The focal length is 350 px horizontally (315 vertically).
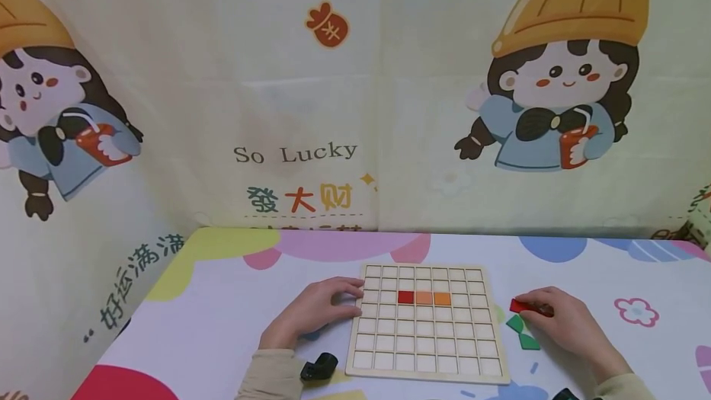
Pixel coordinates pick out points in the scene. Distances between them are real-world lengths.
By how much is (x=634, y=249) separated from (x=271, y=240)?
694 mm

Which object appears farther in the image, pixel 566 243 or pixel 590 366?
pixel 566 243

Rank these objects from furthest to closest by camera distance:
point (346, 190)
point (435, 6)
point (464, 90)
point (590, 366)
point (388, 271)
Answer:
point (346, 190) > point (388, 271) > point (464, 90) > point (435, 6) > point (590, 366)

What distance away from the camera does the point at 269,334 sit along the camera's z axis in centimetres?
46.5

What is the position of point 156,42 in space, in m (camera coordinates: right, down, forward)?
(-0.277, -0.245, 0.531)

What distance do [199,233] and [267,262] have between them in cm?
18.2

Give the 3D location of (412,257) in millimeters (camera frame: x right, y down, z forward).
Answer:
(106, 119, 641)

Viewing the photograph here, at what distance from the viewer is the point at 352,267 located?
2.076ft

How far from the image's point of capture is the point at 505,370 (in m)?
0.45

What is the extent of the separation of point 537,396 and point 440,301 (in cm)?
19.0

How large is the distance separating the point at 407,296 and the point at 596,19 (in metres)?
0.52

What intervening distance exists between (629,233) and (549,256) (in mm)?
220

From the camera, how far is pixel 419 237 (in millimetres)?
689

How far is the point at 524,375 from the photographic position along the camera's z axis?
44.8 centimetres

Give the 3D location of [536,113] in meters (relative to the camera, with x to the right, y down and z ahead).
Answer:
(0.293, -0.156, 0.559)

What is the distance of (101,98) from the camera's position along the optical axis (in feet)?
2.04

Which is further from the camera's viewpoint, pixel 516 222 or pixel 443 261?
pixel 516 222

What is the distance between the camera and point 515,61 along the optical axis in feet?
1.71

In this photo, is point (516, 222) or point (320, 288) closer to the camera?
point (320, 288)

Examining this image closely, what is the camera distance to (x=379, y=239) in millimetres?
697

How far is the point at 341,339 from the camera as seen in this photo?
51.2 cm

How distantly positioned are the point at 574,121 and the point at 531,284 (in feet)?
1.01

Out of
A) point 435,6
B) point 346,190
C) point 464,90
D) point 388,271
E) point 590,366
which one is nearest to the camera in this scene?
point 590,366
